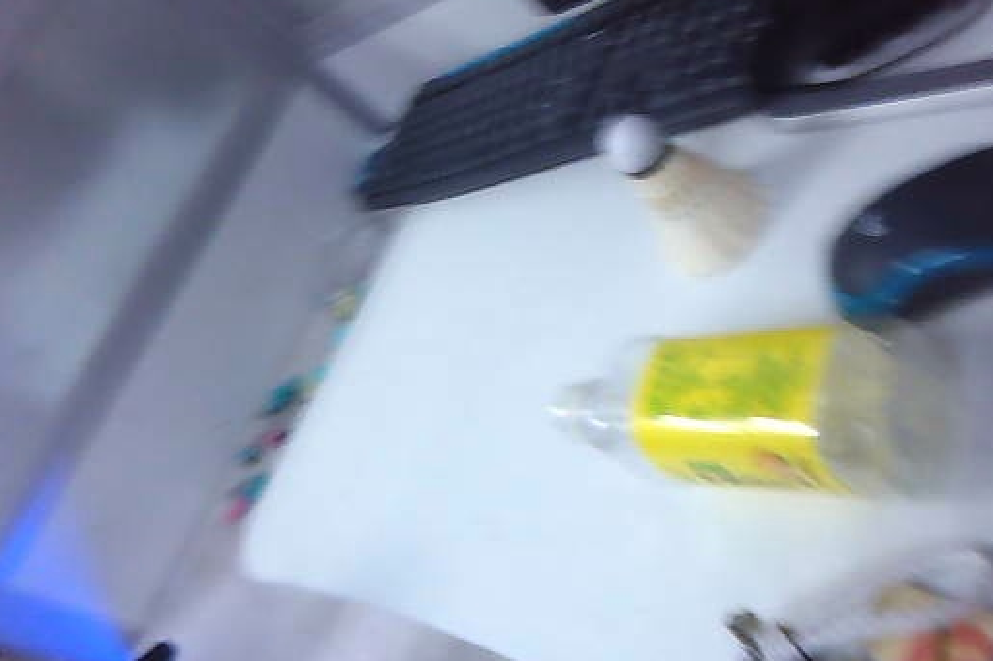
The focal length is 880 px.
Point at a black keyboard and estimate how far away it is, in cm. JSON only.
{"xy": [668, 51], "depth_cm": 53.9}
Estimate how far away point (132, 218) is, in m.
0.830
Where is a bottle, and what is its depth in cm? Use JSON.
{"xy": [840, 406], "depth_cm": 29.5}
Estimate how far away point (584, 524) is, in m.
0.429
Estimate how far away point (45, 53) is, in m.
0.770
